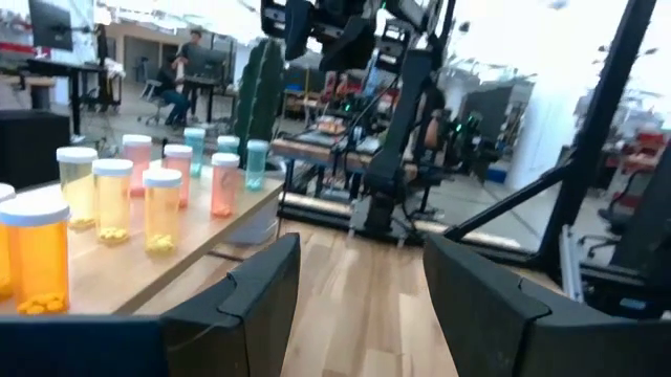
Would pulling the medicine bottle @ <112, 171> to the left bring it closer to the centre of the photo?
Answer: no
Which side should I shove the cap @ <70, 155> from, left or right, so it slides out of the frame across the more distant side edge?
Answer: left
